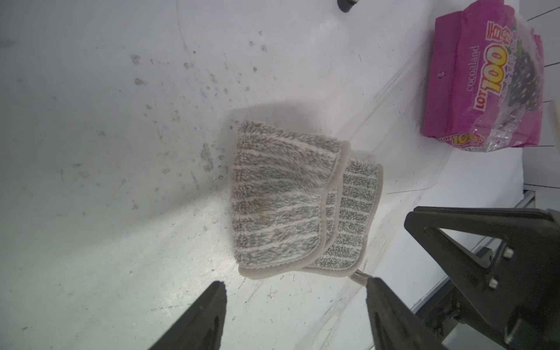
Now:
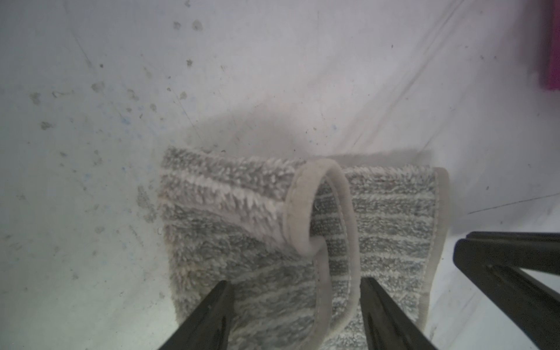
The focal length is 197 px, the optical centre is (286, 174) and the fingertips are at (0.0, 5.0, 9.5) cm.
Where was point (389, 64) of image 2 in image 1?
[360, 103]
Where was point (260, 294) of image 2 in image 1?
[294, 220]
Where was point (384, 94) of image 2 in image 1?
[356, 119]
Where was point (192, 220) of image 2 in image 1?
[261, 166]
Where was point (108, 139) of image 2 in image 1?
[187, 104]
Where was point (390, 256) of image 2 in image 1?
[352, 210]
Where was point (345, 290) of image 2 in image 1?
[330, 226]
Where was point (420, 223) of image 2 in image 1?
[369, 192]
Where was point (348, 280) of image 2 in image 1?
[332, 220]
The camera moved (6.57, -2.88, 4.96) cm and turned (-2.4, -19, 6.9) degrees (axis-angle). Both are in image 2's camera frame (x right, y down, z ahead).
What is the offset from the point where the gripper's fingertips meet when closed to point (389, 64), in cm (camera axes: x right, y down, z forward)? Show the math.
Match in image 1: (360, 103)
Lens distortion: small
Corrected for the turn = (360, 103) rotated by (2.4, 19, -6.9) degrees = (438, 63)
Parallax in x = 438 - 389 = 49 px
Pixels from centre = 438 - 286 = 152 px
Depth = (focal length * move right - pixels from centre * move ahead) / parallax = (197 * 6.57 - 152 * 4.96) / 49 = (1294.29 - 753.92) / 49 = 540.37 / 49 = 11.0 cm
Right of the camera ~ 5.8 cm
Down from the camera ~ -5.8 cm
From the fingertips = (right, down, depth) - fingertips = (5.8, -5.8, 11.0) - (0.0, 5.0, 9.5) = (5.8, -10.8, 1.5) cm
Between the fingers? no
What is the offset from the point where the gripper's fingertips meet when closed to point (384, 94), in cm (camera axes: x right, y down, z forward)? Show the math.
Match in image 1: (356, 119)
Lens distortion: small
Corrected for the turn = (356, 119) rotated by (2.4, 19, -6.9) degrees = (435, 84)
Parallax in x = 435 - 384 = 51 px
Pixels from centre = 435 - 286 = 149 px
Depth = (focal length * move right - pixels from centre * move ahead) / parallax = (197 * 6.57 - 149 * 4.96) / 51 = (1294.29 - 739.04) / 51 = 555.25 / 51 = 10.9 cm
Right of the camera ~ 5.5 cm
Down from the camera ~ -4.1 cm
From the fingertips = (right, down, depth) - fingertips = (5.5, -4.1, 10.9) - (0.0, 5.0, 9.5) = (5.5, -9.1, 1.4) cm
Between the fingers? no
